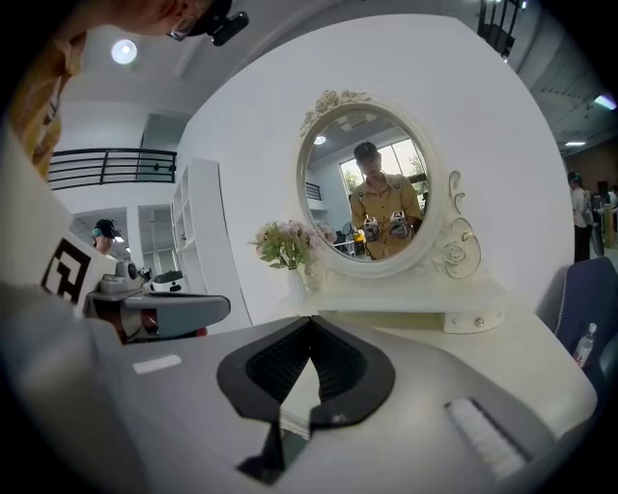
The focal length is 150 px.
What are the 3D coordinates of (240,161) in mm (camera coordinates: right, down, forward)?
(-429, -511, 771)

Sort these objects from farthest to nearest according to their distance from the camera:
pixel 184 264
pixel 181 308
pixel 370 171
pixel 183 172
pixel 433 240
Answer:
pixel 184 264
pixel 183 172
pixel 370 171
pixel 433 240
pixel 181 308

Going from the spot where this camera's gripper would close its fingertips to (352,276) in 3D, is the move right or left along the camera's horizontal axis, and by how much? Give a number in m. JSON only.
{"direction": "right", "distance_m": 0.151}

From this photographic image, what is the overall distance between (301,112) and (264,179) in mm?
353

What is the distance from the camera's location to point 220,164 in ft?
3.106

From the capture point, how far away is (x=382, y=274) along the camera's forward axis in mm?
425

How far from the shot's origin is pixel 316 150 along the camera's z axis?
508mm

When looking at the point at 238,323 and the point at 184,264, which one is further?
the point at 184,264

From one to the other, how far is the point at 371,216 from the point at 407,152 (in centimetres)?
23.2

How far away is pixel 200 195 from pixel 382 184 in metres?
1.107

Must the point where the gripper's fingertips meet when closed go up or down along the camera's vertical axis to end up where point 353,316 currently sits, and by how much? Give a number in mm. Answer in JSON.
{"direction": "down", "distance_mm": 204}

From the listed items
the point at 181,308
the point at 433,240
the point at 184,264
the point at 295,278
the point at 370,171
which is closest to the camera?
the point at 181,308

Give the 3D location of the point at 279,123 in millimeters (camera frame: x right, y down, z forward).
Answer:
(-148, -572, 558)

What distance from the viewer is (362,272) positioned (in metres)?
0.461

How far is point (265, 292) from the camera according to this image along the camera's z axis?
2.721 feet

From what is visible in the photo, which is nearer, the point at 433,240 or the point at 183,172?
the point at 433,240

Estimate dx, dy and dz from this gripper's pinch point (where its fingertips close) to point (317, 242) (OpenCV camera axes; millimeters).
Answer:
(27, -61, 383)

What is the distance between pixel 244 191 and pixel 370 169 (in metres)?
0.685

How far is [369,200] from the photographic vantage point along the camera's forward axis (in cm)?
45.1

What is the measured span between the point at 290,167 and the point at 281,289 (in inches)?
22.82

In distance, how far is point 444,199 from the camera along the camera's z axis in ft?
0.981

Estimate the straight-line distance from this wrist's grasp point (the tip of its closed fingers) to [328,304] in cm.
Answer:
37.2

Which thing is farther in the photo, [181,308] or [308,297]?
[308,297]

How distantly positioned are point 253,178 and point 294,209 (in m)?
0.357

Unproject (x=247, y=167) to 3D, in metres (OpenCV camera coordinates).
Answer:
(-0.362, -0.444, 0.737)

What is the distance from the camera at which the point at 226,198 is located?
0.938m

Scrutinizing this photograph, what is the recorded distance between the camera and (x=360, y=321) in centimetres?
44.3
